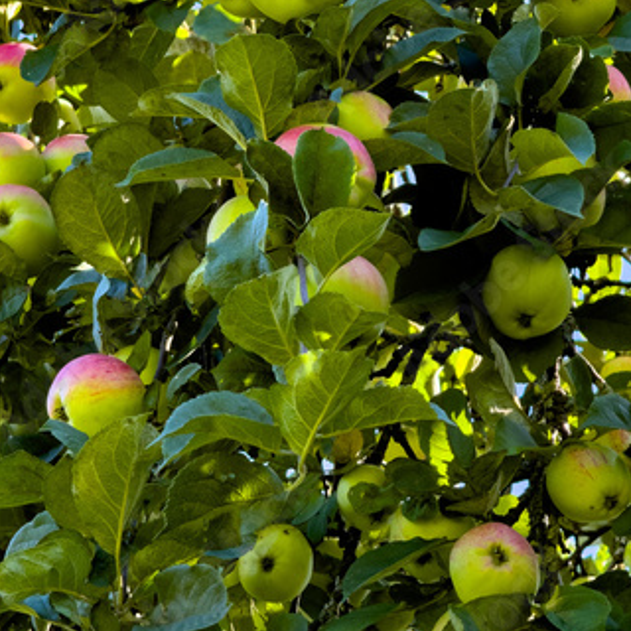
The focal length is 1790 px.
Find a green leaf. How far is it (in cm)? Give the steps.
Pixel: (113, 480)
Opposite edges: (99, 545), (129, 417)
Apparent size = sqrt((129 - 99)**2 + (545 - 417)**2) = 131 px
True size ~ 8.0 cm
Distance = focal length * true size / apparent size = 1790 * 8.0 / 131 = 109.3 cm
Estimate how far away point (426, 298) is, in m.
1.29
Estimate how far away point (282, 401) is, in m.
1.04
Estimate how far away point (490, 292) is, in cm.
128.0
